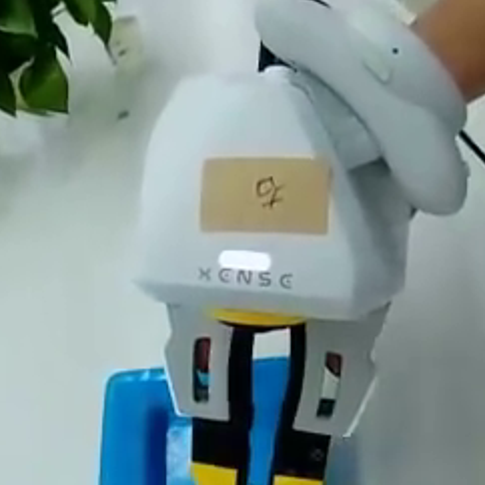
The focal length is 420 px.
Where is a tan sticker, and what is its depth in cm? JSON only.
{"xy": [253, 195], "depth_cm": 8.1}
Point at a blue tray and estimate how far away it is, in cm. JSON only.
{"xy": [147, 469], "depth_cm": 25.3}
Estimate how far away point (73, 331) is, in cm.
32.8
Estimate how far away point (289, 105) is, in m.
0.081
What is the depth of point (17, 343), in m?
0.330
